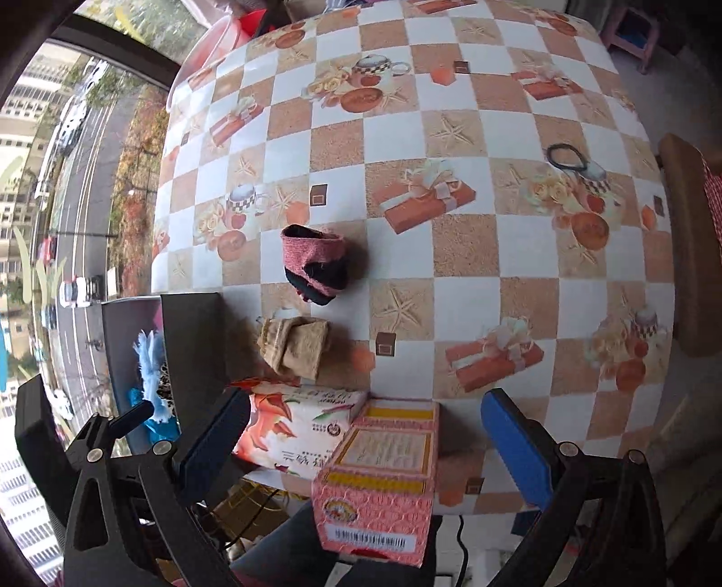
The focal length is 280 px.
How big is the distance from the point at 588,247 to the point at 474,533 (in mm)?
1157

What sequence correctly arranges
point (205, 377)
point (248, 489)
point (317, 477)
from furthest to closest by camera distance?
1. point (248, 489)
2. point (205, 377)
3. point (317, 477)

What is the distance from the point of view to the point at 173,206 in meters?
0.35

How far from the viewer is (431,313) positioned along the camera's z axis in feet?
0.88

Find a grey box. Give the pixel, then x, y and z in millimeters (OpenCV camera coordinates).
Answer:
[192, 343], at (-206, 42, 286)

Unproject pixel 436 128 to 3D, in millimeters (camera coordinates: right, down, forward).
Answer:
(77, -194, 247)

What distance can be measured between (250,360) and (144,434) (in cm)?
29.3

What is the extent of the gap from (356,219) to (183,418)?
0.30m

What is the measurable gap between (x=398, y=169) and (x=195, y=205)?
29.8 cm

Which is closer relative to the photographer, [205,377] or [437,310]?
[437,310]

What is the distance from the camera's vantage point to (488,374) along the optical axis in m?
0.26

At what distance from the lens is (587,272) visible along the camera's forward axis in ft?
0.72

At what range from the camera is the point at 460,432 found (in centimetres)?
26.7

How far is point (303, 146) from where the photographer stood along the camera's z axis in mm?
288

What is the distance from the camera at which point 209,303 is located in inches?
12.54

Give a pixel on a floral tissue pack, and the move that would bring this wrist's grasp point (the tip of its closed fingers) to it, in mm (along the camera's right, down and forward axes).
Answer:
(298, 429), offset (-64, 79, 114)

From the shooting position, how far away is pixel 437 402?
0.893ft

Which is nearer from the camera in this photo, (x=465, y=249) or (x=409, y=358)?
(x=465, y=249)

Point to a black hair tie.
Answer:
(566, 158)

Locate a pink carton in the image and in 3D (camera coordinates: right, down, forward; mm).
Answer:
[384,488], at (12, 107, 142)

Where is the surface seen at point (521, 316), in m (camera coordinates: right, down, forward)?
(0.155, 0.007, 0.243)

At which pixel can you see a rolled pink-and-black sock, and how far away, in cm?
[316, 262], 24.6 cm

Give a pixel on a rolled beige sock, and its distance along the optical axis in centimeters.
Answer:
(296, 346), 27.1 centimeters
